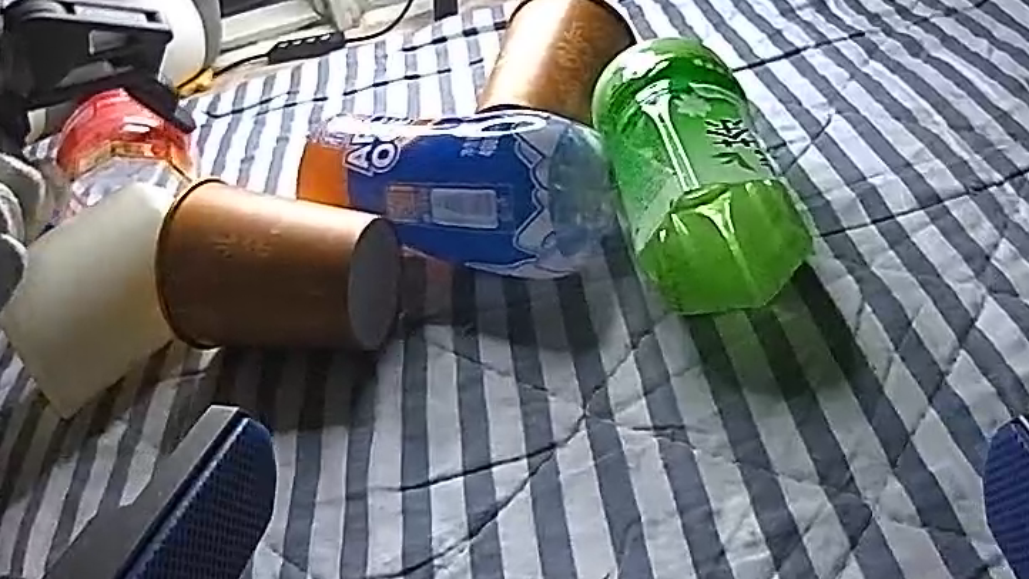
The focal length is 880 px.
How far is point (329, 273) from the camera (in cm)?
31.3
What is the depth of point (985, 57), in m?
0.448
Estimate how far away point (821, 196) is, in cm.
37.7
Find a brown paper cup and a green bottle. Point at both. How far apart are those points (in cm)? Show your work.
Brown paper cup: pixel (245, 267), depth ≈ 31.4 cm
Green bottle: pixel (720, 234), depth ≈ 30.2 cm
Difference in the image plane ≈ 17.8 cm
Depth difference = 31.4 − 30.2 = 1.2 cm
Straight-line distance = √(difference in the image plane² + depth difference²) = √(17.8² + 1.2²) = 17.8 cm
